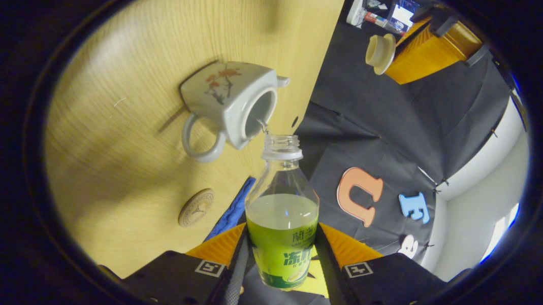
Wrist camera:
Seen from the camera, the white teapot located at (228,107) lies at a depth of 80 mm.
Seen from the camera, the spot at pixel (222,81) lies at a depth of 89 mm.
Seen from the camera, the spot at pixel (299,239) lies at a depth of 98 mm.
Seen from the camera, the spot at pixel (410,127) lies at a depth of 761 mm.
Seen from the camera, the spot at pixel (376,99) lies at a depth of 800 mm.
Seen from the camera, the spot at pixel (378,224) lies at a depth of 669 mm.
